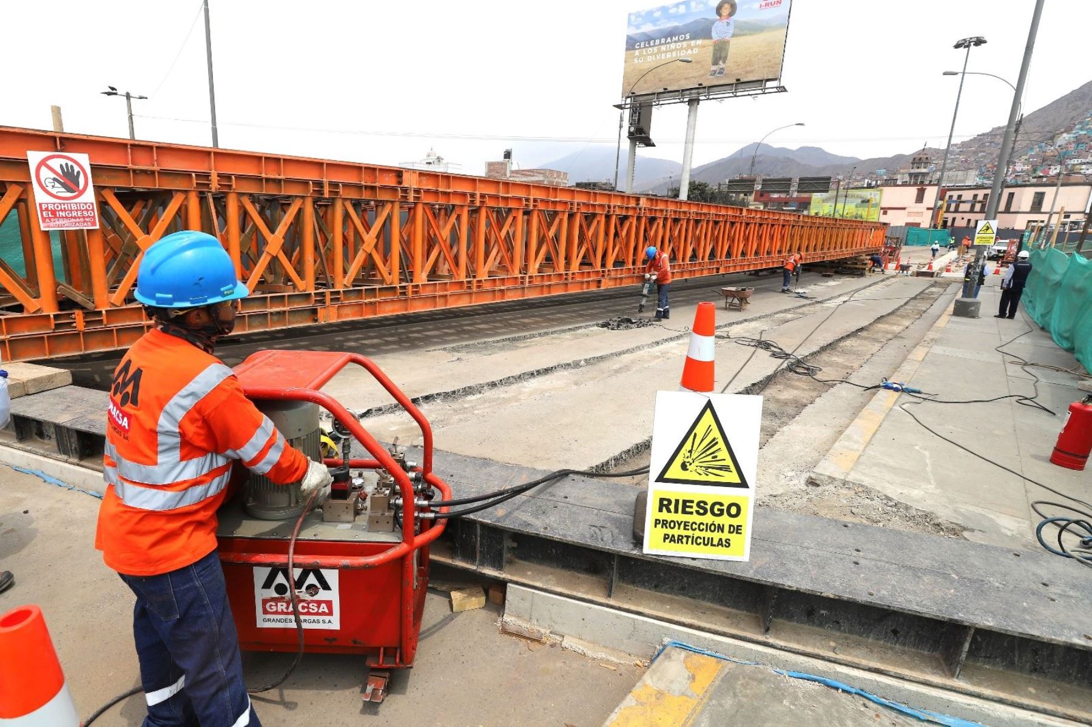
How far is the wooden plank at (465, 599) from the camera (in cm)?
346.5
